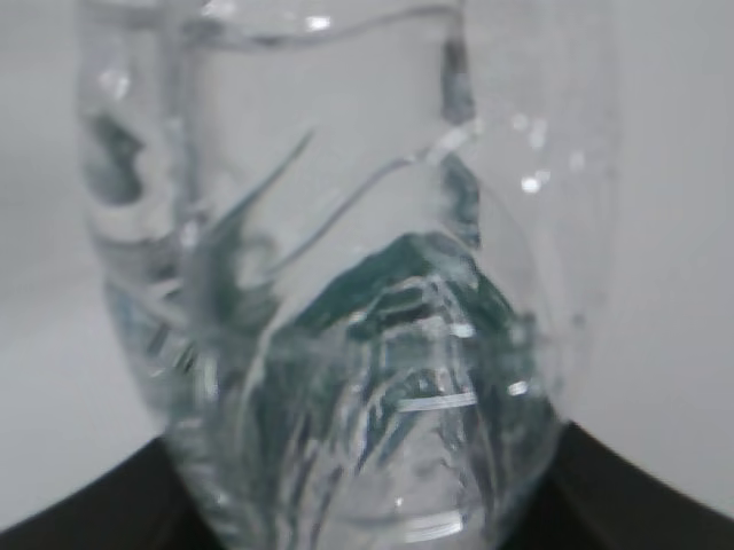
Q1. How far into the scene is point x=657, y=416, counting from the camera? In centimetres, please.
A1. 30.8 centimetres

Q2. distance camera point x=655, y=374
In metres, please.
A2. 0.310 metres

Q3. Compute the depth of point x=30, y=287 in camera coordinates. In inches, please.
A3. 11.1 inches

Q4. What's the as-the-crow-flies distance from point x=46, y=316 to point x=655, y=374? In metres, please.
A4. 0.325 metres

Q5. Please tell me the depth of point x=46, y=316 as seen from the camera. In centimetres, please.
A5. 29.2 centimetres

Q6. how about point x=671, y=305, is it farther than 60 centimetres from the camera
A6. No

